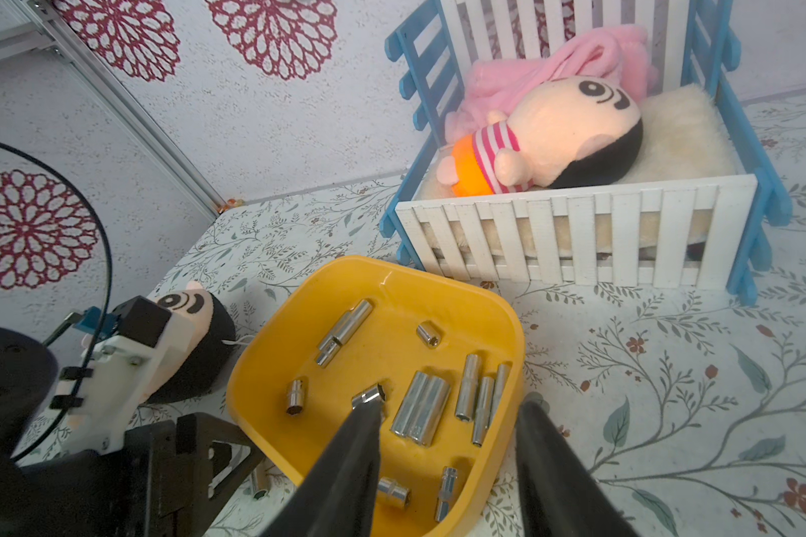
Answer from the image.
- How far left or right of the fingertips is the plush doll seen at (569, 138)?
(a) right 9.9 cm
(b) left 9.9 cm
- a
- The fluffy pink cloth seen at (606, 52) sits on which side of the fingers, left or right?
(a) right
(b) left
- a
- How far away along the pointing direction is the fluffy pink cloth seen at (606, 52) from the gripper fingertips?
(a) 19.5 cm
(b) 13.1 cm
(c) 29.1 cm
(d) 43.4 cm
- c
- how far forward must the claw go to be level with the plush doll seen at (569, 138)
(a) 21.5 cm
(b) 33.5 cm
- a
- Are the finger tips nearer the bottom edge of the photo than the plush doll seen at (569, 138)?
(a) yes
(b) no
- a
